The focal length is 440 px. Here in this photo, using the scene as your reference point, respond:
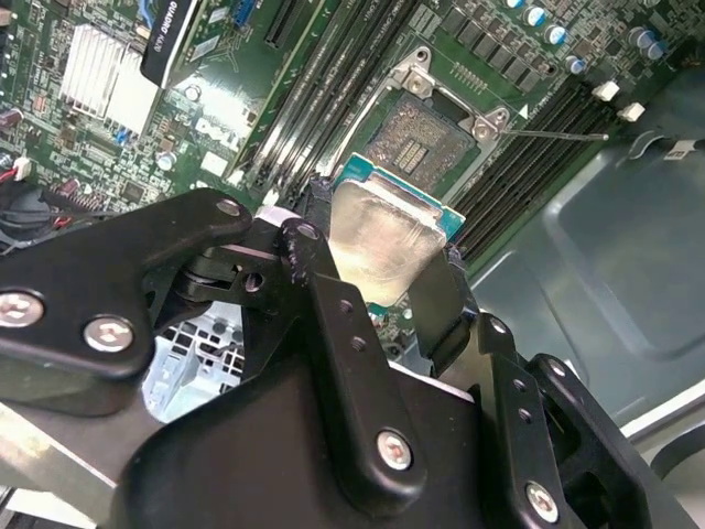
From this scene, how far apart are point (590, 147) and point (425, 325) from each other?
183mm

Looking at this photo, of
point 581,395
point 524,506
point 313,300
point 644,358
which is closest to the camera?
point 524,506

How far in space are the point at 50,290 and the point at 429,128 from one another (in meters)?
0.217

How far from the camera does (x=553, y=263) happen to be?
9.75 inches

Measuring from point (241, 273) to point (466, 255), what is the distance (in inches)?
8.53

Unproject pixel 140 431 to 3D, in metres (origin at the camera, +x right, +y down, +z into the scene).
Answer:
(-0.029, 0.024, 0.060)

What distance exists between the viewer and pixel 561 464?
9.9 cm

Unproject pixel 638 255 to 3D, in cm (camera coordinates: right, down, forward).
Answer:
(13.6, -0.3, 20.5)

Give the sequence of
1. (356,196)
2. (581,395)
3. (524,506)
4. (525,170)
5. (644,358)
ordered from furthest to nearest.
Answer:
(525,170)
(644,358)
(356,196)
(581,395)
(524,506)

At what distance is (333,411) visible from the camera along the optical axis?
67 millimetres

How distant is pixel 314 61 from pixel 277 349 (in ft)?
0.589

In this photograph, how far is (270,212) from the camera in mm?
125

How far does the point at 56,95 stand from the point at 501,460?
27.9 centimetres

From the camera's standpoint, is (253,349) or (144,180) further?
(144,180)

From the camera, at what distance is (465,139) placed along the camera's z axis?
0.247 m

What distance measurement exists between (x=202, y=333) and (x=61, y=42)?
211 mm

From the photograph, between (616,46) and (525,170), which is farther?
(525,170)

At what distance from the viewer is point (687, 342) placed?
166 millimetres

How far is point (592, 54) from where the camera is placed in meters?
0.222

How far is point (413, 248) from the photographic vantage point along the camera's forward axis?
0.148m

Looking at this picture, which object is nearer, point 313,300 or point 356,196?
point 313,300

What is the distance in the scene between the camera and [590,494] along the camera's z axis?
0.091 m

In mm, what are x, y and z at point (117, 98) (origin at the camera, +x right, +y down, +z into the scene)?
(-124, -87, 231)
